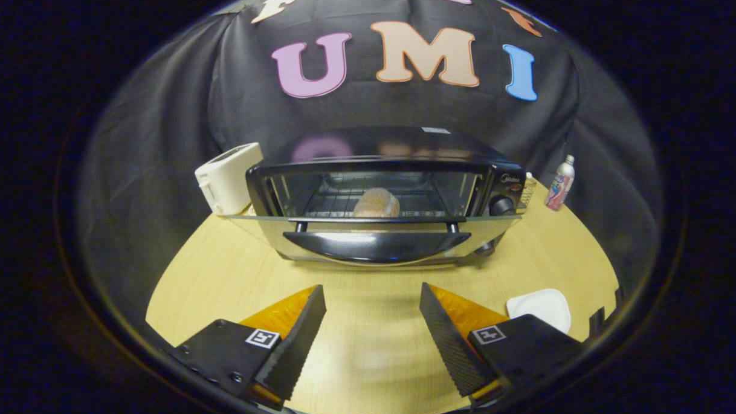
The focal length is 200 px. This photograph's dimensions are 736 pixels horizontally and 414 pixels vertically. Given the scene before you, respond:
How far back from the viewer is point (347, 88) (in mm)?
538

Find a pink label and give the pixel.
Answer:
(559, 183)

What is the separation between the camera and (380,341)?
0.193m

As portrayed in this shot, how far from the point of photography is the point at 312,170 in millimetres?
192

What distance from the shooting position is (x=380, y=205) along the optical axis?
0.259m

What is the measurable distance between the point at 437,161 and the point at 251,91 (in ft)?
2.602

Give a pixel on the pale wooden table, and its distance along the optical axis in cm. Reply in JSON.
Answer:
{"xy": [371, 349], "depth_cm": 18.3}

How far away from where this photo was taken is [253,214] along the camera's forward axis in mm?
423

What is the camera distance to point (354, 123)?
0.618 m

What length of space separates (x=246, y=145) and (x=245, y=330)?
0.591 meters

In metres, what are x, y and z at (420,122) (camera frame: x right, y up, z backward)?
(0.173, 0.324, -0.591)

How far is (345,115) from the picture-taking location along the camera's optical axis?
60.2cm

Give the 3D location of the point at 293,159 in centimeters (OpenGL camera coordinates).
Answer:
(-8.3, 6.1, -20.3)

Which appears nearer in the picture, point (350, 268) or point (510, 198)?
point (510, 198)

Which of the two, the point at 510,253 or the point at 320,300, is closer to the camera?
the point at 320,300

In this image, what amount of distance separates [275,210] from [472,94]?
689mm

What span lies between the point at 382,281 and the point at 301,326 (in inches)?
8.51

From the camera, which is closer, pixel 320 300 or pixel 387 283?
pixel 320 300

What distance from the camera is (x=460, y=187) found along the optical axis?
0.844 feet
